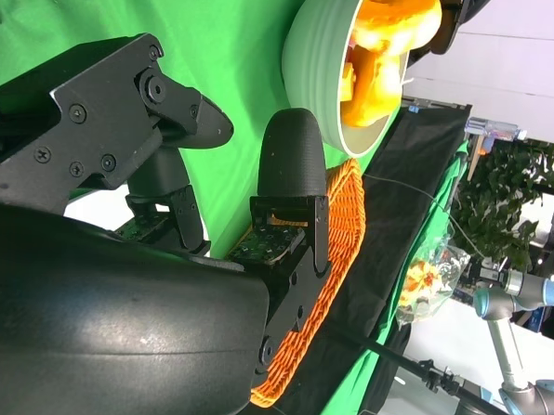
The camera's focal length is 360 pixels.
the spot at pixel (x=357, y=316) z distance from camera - 94.4 cm.
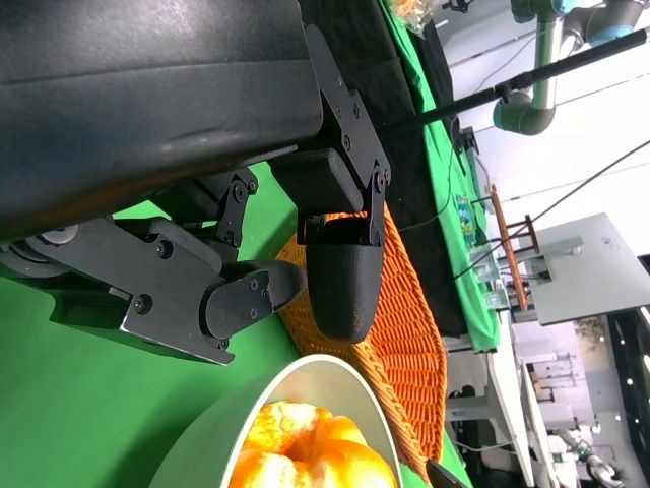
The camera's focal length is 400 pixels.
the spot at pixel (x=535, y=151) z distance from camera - 188.3 cm.
